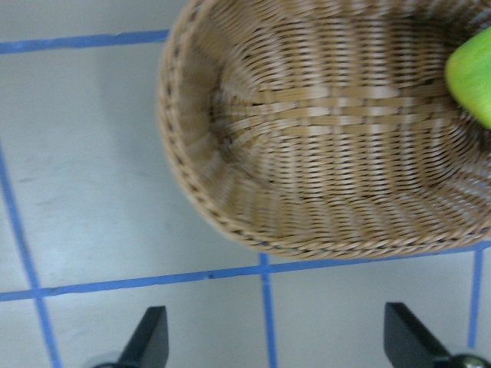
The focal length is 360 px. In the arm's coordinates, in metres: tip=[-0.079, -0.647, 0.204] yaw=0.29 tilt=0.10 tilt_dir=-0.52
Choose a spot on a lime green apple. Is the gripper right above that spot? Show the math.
Lime green apple: pixel (468, 69)
Where the gripper would land: (251, 227)
Gap right in the image ≈ 0.176 m
Gap up in the image ≈ 0.121 m
Image right, in the arm's axes = (cos(yaw), sin(yaw)) = (cos(0.29), sin(0.29)) = (0.958, 0.286)
Image up, in the arm's axes = (-sin(yaw), cos(yaw)) = (-0.286, 0.958)
Move = gap right · image right + gap up · image up = 0.176 · (0.958, 0.286) + 0.121 · (-0.286, 0.958) = (0.134, 0.166) m
Target = tip + move = (-0.079, -0.647) + (0.134, 0.166) = (0.055, -0.481) m
Distance to move = √(0.134² + 0.166²) = 0.213 m
Lined up (within 0.02 m)? 0.213 ≥ 0.02, so no
